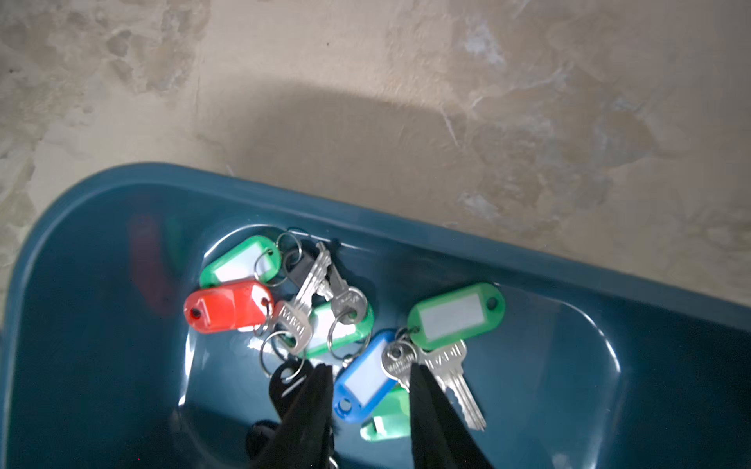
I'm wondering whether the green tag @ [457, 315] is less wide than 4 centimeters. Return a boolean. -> true
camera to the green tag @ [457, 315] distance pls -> 12.6 centimeters
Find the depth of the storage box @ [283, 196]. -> 7.1 centimeters
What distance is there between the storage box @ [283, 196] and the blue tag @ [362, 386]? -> 10.5 centimeters
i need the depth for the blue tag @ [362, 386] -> 13.4 centimeters
